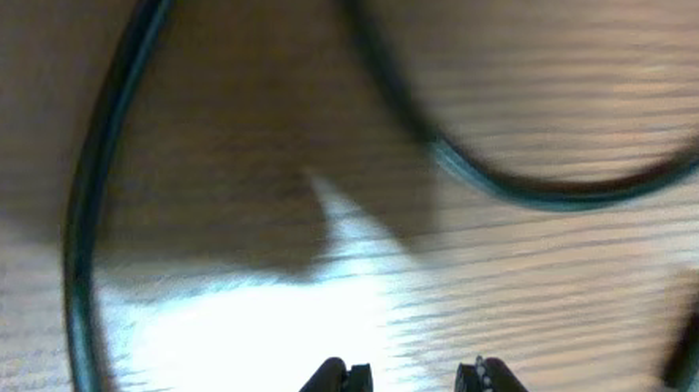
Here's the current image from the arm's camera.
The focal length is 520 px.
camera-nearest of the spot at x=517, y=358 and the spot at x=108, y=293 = spot at x=108, y=293
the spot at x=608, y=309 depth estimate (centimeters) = 13
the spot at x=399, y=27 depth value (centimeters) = 10
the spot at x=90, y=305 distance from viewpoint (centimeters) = 10
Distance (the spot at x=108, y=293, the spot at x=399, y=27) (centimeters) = 7
